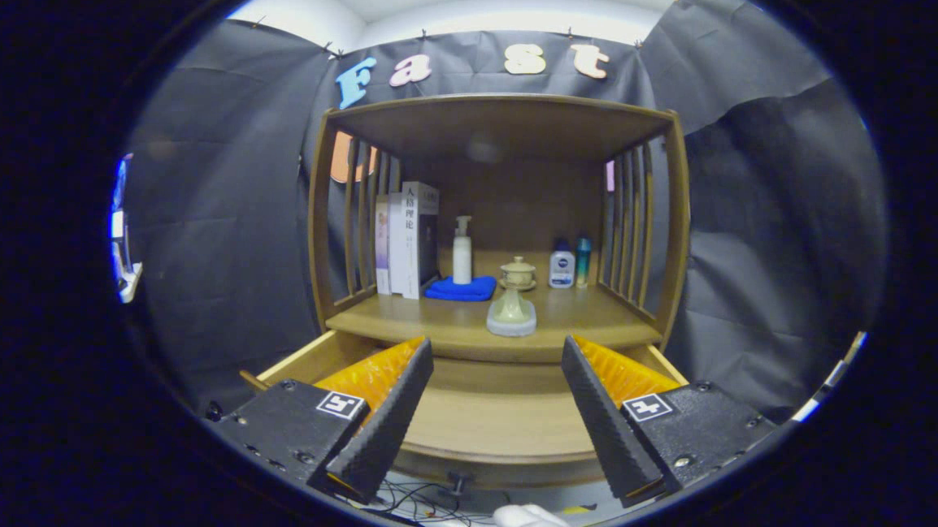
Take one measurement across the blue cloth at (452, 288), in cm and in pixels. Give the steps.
True size ≈ 14.8 cm
Opposite edges: (427, 288), (494, 288)
Apparent size = 494 - 427 = 67 px
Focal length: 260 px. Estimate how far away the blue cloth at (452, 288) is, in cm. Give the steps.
Depth = focal length · true size / apparent size = 260 · 14.8 / 67 = 57.4 cm
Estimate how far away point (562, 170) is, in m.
0.654
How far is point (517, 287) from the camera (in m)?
0.602
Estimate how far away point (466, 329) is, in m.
0.390
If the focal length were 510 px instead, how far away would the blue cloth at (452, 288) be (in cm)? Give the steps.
Depth = focal length · true size / apparent size = 510 · 14.8 / 67 = 112.7 cm
